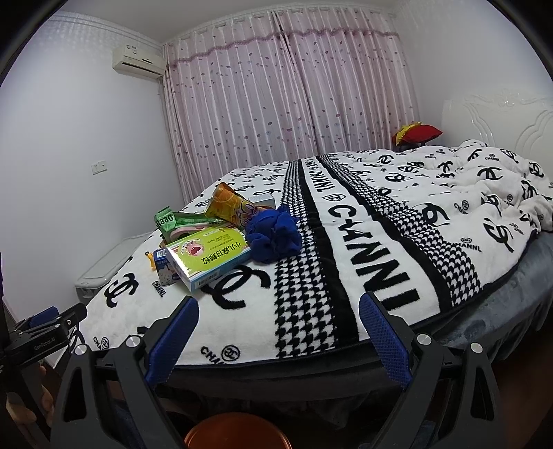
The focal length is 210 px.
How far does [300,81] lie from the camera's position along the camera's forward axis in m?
1.873

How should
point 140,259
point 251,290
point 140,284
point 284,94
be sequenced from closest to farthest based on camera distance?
point 251,290 < point 140,284 < point 140,259 < point 284,94

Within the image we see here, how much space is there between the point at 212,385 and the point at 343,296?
0.247 metres

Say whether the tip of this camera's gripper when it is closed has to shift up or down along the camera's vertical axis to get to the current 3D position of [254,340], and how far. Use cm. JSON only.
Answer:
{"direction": "down", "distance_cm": 9.3}

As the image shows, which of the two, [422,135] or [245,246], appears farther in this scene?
[422,135]

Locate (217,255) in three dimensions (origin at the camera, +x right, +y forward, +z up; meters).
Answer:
(-0.101, 0.340, -0.025)

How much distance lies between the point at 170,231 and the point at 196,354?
22.9 cm

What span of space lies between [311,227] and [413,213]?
0.766 ft

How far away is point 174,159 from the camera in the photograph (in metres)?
2.303

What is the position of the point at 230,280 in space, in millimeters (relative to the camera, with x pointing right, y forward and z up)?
(-77, 333, -66)

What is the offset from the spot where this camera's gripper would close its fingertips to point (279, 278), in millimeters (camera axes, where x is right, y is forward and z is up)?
(-1, 193, -23)

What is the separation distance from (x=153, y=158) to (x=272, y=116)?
1403mm

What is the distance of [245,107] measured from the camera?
207.2 cm

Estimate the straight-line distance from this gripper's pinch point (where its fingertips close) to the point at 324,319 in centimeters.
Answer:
15.0

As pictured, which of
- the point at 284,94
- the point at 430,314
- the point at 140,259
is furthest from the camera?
the point at 284,94

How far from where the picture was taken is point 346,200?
22.72 inches

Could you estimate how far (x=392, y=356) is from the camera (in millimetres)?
69

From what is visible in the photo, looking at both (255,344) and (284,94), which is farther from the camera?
(284,94)

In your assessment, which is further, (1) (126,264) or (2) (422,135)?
(2) (422,135)

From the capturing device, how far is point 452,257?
264 millimetres

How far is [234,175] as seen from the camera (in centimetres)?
140.4

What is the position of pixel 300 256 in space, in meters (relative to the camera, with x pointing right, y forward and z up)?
(0.037, 0.362, -0.028)

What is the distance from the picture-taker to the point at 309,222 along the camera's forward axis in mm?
477

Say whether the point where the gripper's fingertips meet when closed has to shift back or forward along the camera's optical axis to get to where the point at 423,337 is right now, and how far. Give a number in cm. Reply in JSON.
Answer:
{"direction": "back", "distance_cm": 6.3}

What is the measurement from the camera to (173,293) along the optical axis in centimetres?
32.4

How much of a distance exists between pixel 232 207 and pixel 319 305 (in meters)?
0.237

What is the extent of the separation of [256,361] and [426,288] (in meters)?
0.250
